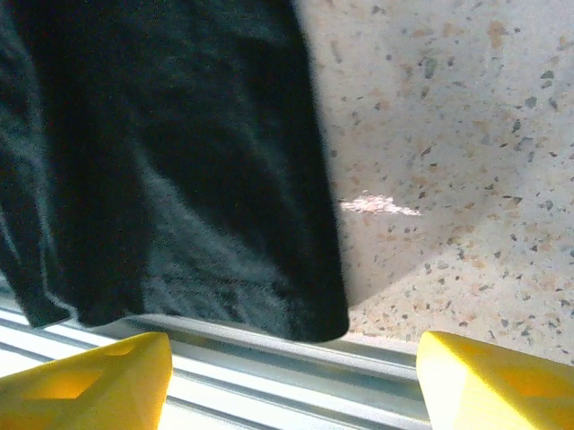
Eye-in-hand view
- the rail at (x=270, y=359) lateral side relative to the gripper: left
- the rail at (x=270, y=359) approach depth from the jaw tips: 6.1 cm
